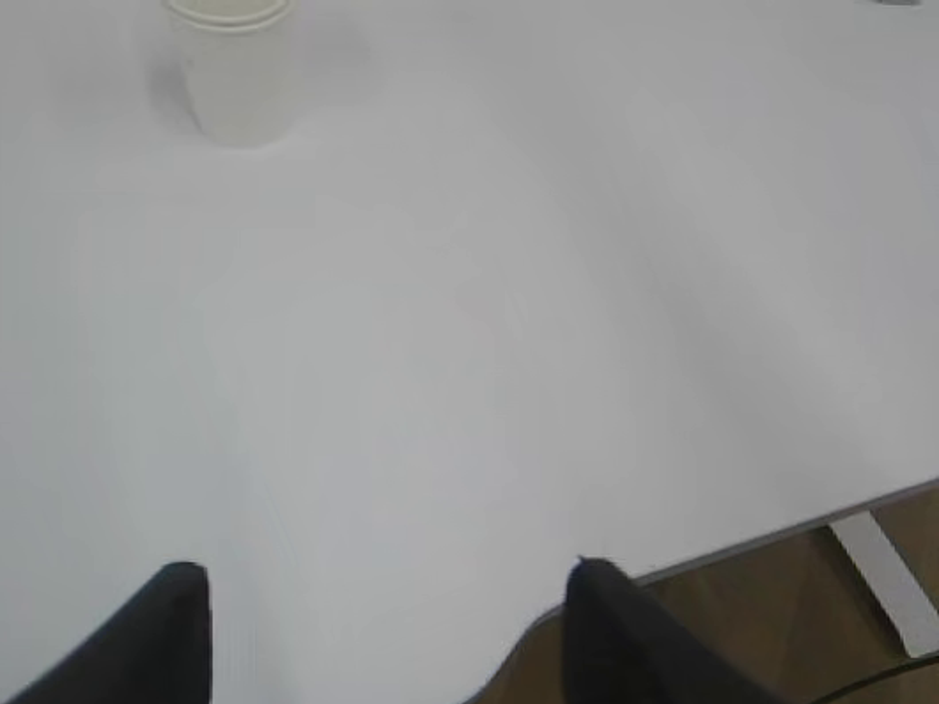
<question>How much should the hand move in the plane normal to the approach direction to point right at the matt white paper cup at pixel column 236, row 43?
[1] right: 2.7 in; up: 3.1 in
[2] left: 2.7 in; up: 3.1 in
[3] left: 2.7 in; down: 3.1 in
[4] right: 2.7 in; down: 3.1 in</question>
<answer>2</answer>
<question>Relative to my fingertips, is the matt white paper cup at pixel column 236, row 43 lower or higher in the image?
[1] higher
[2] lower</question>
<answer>1</answer>
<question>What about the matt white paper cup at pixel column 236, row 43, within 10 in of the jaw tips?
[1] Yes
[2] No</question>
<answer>2</answer>
